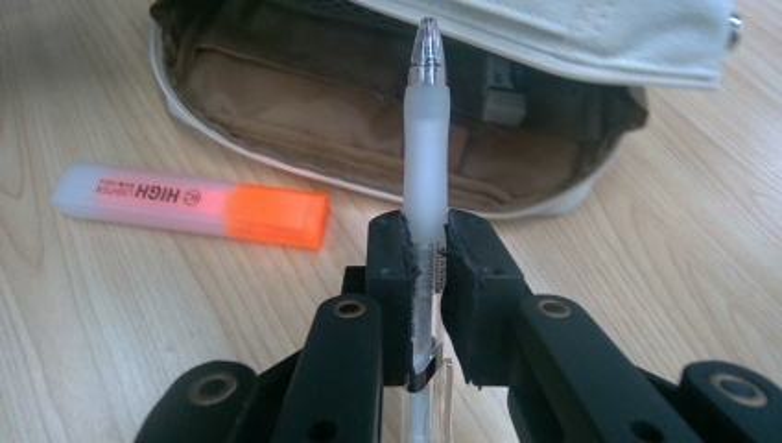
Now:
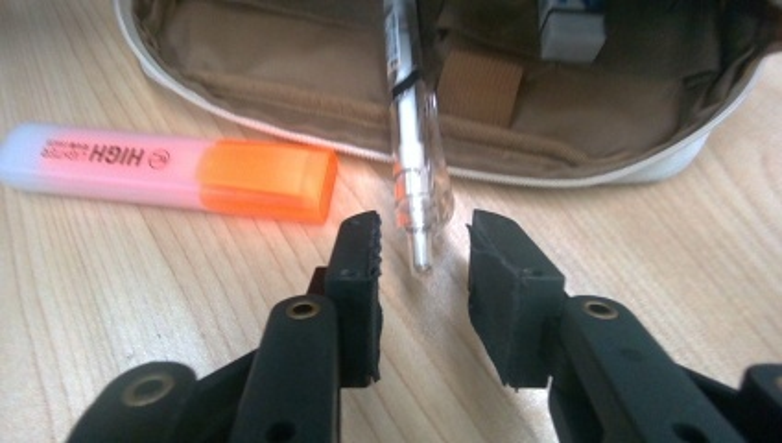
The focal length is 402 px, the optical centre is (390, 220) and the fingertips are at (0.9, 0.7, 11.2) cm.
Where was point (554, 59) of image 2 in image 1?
[491, 122]
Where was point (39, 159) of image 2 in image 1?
[94, 194]
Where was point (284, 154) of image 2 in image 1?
[292, 197]
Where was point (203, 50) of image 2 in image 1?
[221, 97]
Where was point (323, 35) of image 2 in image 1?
[316, 90]
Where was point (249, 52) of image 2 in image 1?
[258, 100]
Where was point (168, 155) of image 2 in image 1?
[200, 195]
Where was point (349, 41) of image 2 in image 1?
[337, 96]
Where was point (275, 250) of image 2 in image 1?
[281, 269]
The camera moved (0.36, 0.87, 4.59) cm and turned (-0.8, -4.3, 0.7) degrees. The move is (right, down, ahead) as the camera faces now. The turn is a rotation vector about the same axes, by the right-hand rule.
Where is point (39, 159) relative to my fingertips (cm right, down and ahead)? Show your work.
In image 1: (94, 194)
Lens distortion: small
Without the rotation = (94, 194) rotated by (0.8, 4.3, -0.7) degrees = (138, 193)
Shift in x = 138 − 39 = 99 px
Pixels from centre = 138 − 390 = -252 px
Depth = (focal length × move right − pixels from centre × move ahead) ÷ shift = (402 × 0.36 − (-252) × 4.59) ÷ 99 = (144.72 − (-1156.68)) ÷ 99 = 1301.4 ÷ 99 = 13.1 cm
Right of the camera = (x − centre x) × depth ÷ focal length = (39 − 390) × 13.1 ÷ 402 = -11.4 cm
Down from the camera = (y − centre y) × depth ÷ focal length = (159 − 220) × 13.1 ÷ 402 = -2.0 cm
Offset = (right, down, depth) − fingertips = (-11.4, -2.0, 13.1) − (0.9, 0.7, 11.2) = (-12.3, -2.7, 1.9) cm
Is that point where the fingertips would close? no
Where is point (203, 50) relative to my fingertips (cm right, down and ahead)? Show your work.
In image 1: (221, 97)
Lens distortion: small
Without the rotation = (221, 97) rotated by (0.8, 4.3, -0.7) degrees = (253, 96)
Shift in x = 253 − 203 = 50 px
Pixels from centre = 253 − 390 = -137 px
Depth = (focal length × move right − pixels from centre × move ahead) ÷ shift = (402 × 0.36 − (-137) × 4.59) ÷ 50 = (144.72 − (-628.83)) ÷ 50 = 773.55 ÷ 50 = 15.5 cm
Right of the camera = (x − centre x) × depth ÷ focal length = (203 − 390) × 15.5 ÷ 402 = -7.2 cm
Down from the camera = (y − centre y) × depth ÷ focal length = (50 − 220) × 15.5 ÷ 402 = -6.6 cm
Offset = (right, down, depth) − fingertips = (-7.2, -6.6, 15.5) − (0.9, 0.7, 11.2) = (-8.1, -7.3, 4.3) cm
Is that point where the fingertips would close? no
